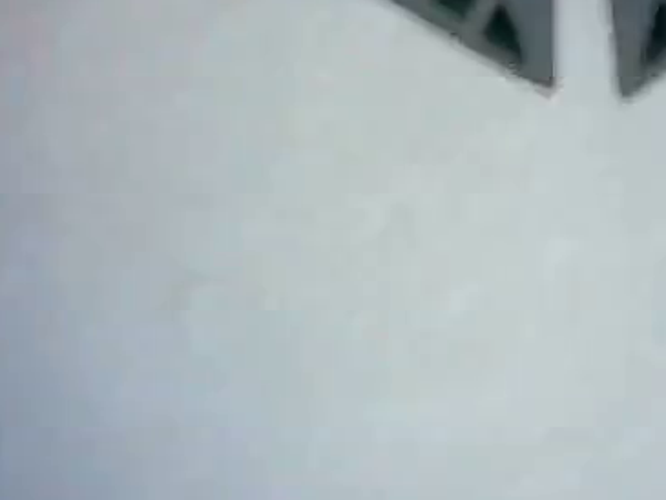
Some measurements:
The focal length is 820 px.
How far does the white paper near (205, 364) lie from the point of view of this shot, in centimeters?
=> 19
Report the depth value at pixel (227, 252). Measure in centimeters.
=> 20
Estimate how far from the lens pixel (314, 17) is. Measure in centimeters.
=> 25
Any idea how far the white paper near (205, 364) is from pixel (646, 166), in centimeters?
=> 12
